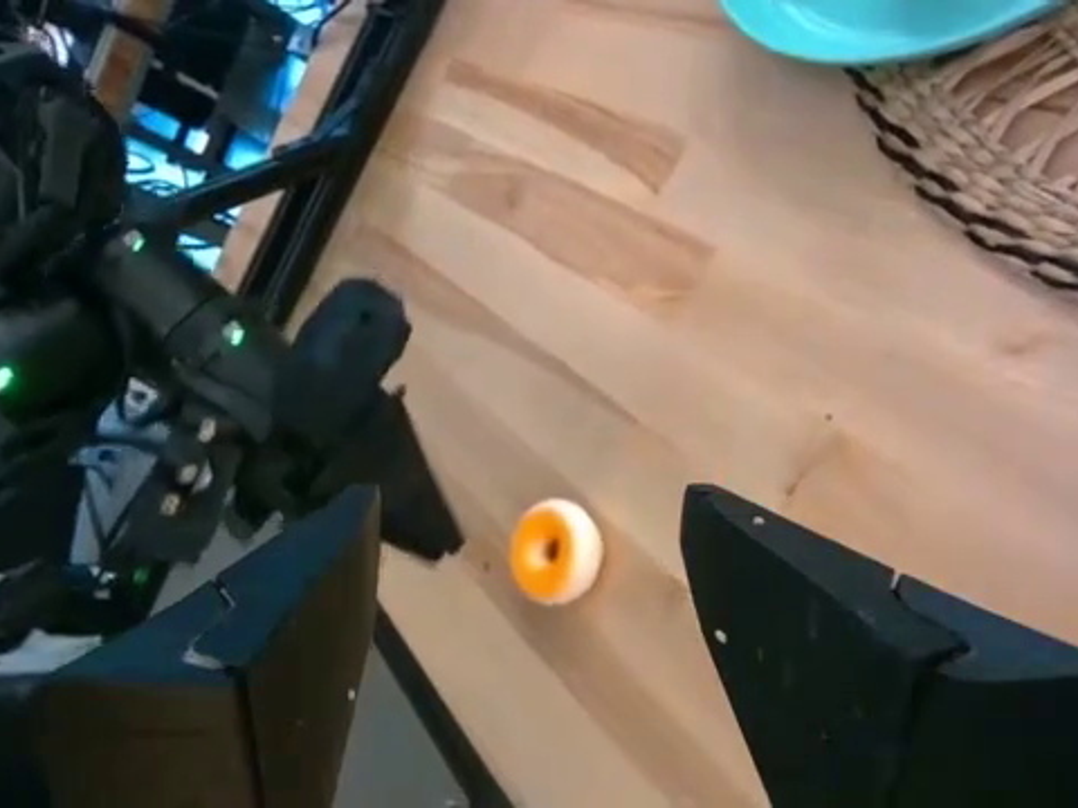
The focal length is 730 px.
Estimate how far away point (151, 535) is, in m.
0.27
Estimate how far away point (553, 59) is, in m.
0.45
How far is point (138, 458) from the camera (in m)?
0.28
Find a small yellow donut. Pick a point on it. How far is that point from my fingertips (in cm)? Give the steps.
Where the fingertips would meet: pixel (547, 524), depth: about 10.9 cm
Small yellow donut: pixel (558, 551), depth: about 34.8 cm
Ahead = object depth - fingertip depth = 34.8 - 10.9 = 23.9 cm
Right of the fingertips: about 2.8 cm
Down from the fingertips: about 5.3 cm
Total distance = sqrt(ahead^2 + right^2 + down^2) = sqrt(23.9^2 + 2.8^2 + 5.3^2) = 24.6 cm
